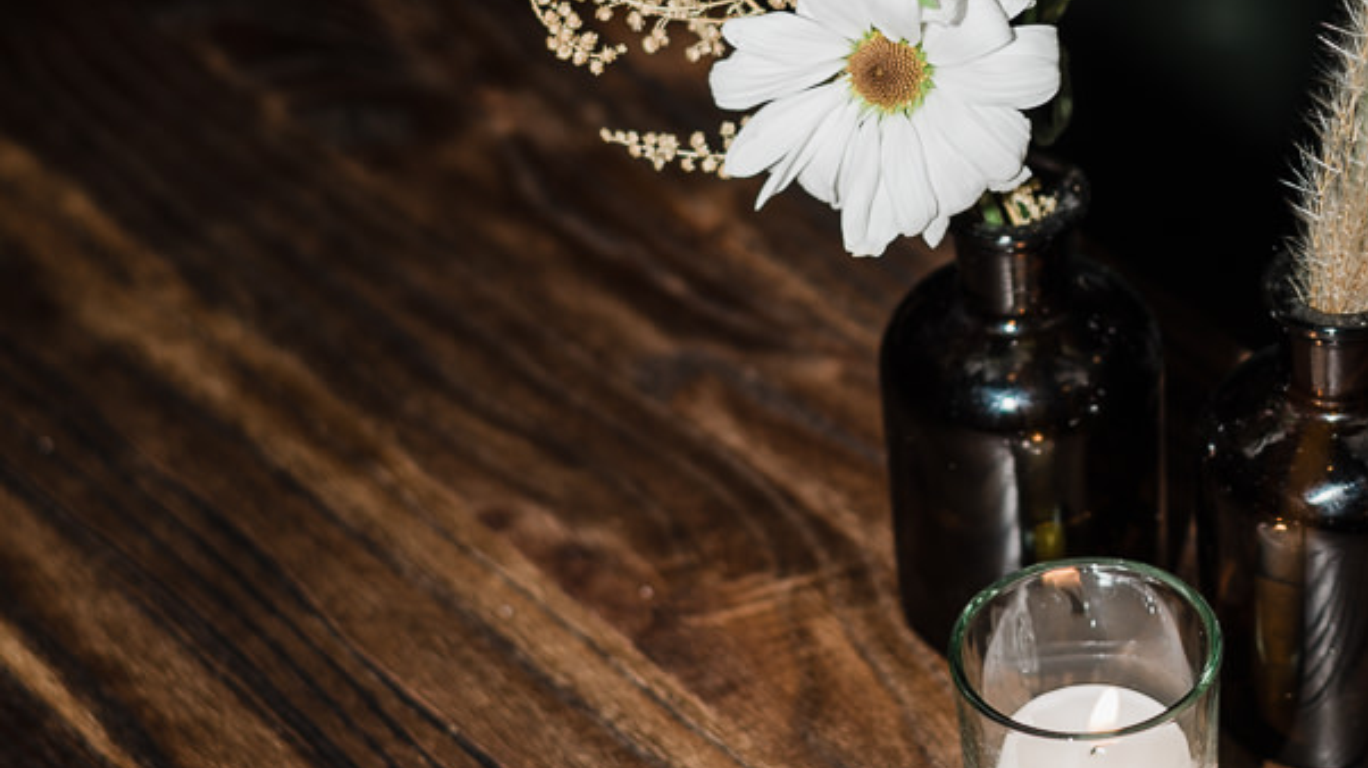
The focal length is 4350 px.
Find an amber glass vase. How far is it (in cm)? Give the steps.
Position in the image: (1016, 414)
Opposite edges: (941, 650), (1062, 169)
Span in pixels = sqrt((1062 - 941)^2 + (650 - 169)^2) = 496 px
Physical span ≈ 11.1 cm
Distance = focal length * physical span / span in pixels = 4350 * 11.1 / 496 = 97.3 cm
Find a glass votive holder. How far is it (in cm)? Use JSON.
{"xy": [1089, 755], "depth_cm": 91.5}
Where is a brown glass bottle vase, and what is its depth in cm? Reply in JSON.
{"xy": [1346, 544], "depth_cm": 94.1}
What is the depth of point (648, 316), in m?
1.151
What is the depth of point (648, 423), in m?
1.106
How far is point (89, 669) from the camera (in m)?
1.029
